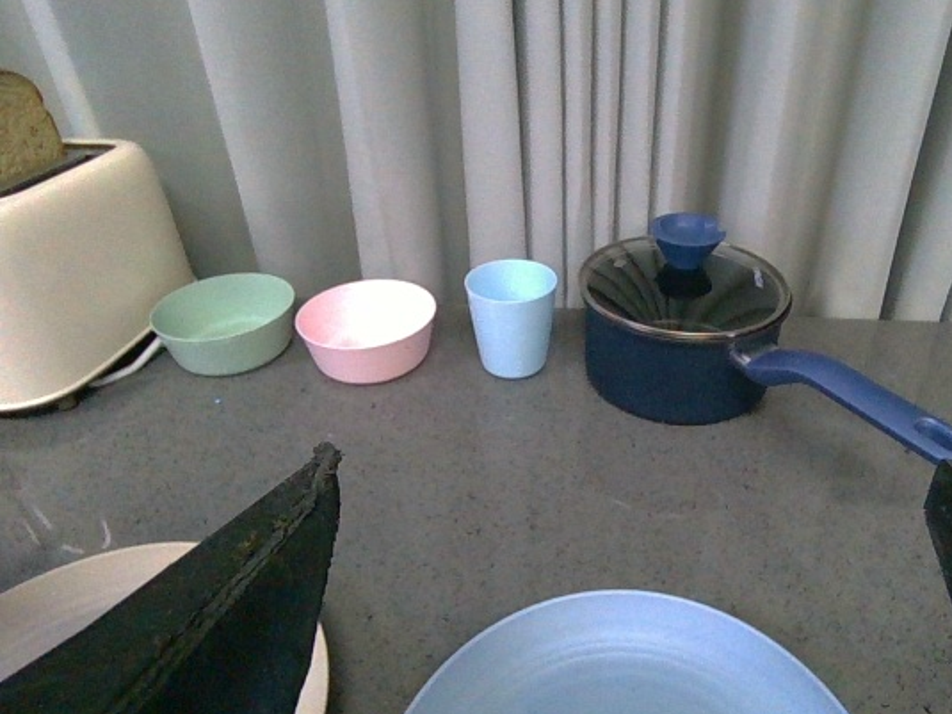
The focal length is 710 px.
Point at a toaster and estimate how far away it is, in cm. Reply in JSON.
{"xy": [93, 253], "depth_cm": 57.0}
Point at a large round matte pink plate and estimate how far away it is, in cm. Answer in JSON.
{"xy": [45, 609], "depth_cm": 37.2}
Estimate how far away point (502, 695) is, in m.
0.345
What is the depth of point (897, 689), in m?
0.365
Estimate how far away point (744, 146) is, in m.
0.639
